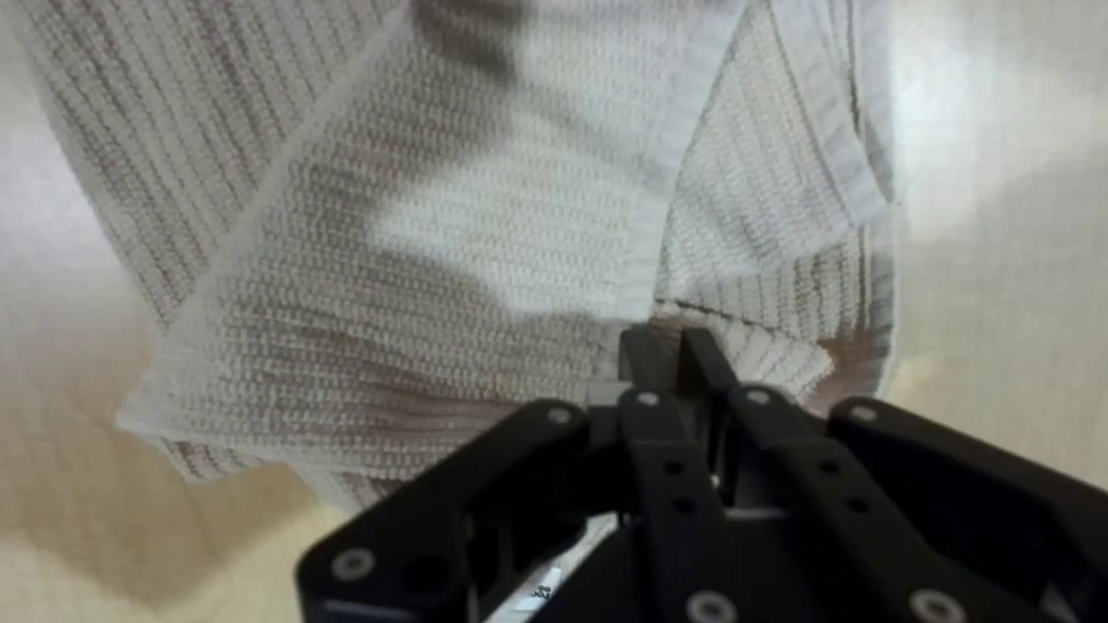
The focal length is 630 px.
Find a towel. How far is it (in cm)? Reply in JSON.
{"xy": [468, 260], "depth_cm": 18.1}
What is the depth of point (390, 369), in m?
0.181
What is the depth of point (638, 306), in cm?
18.9
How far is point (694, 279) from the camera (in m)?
0.190
